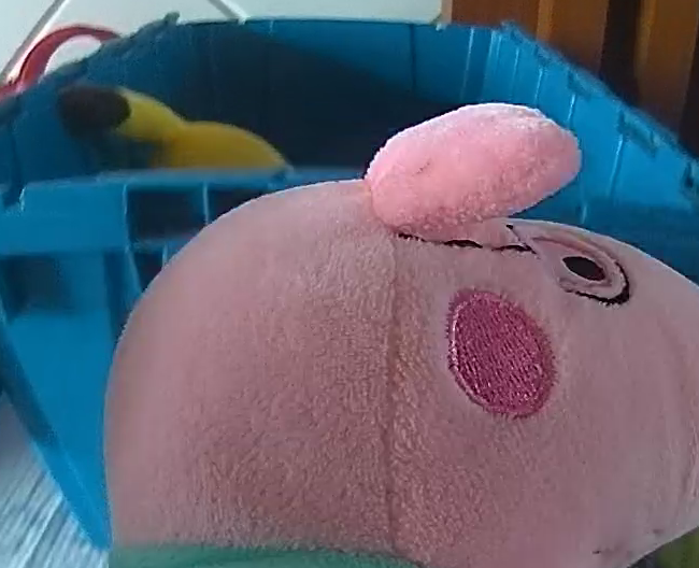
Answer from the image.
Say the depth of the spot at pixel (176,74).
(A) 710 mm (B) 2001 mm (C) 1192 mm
A
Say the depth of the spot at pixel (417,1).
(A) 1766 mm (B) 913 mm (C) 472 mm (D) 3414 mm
B
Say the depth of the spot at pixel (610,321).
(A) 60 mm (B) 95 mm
B
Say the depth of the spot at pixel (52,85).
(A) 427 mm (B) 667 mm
A
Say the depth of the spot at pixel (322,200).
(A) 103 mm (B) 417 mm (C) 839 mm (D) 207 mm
A
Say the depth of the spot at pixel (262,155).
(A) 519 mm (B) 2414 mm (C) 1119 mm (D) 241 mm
A
